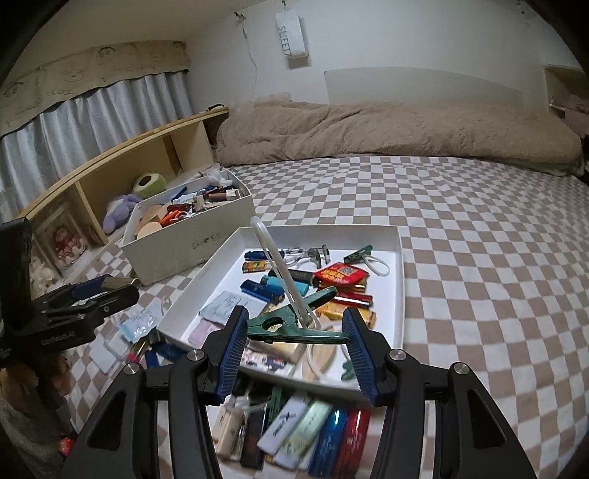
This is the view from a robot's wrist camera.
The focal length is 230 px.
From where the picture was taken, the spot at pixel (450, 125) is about 62.5cm away.
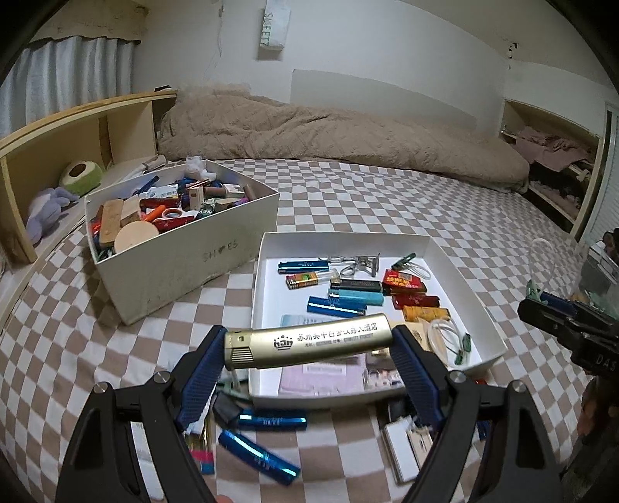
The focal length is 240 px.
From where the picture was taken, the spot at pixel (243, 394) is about 21.2cm away.
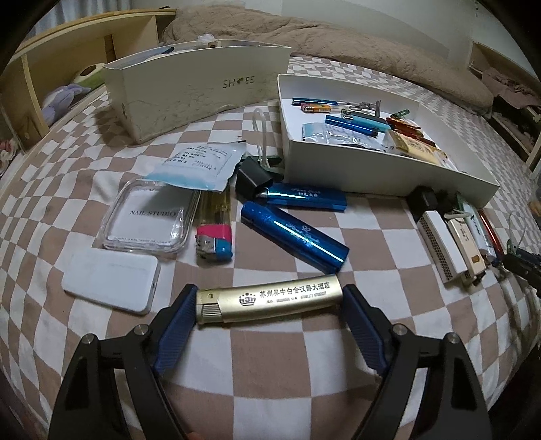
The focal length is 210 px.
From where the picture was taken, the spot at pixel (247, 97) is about 30.7cm away.
